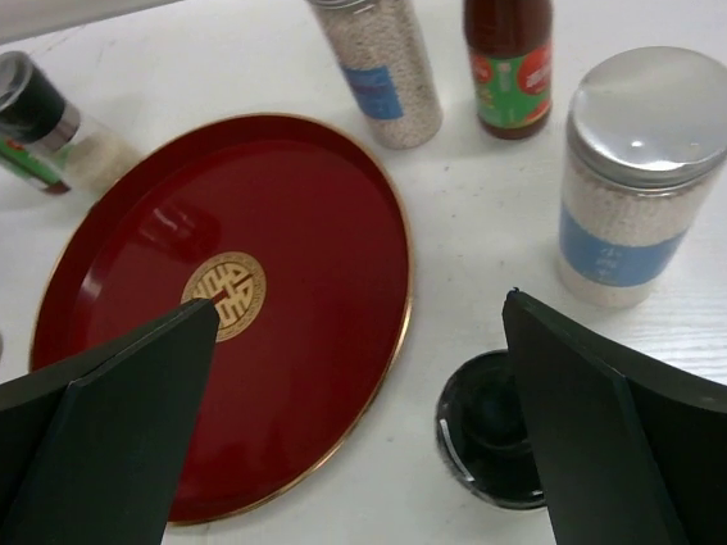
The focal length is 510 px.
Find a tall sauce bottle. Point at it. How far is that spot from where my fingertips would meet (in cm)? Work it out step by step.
Where the fingertips would meet: at (358, 307), depth ≈ 14.9 cm
Tall sauce bottle: at (508, 7), depth ≈ 26.9 cm
Ahead = object depth - fingertip depth = 26.9 - 14.9 = 12.0 cm
Right of the fingertips ≈ 7.6 cm
Down from the fingertips ≈ -14.5 cm
Total distance = sqrt(ahead^2 + right^2 + down^2) = sqrt(12.0^2 + 7.6^2 + (-14.5)^2) = 20.3 cm
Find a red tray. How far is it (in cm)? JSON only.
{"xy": [263, 214], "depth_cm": 39.8}
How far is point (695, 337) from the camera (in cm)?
27.8
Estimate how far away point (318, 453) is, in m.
0.298
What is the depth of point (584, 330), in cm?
10.9
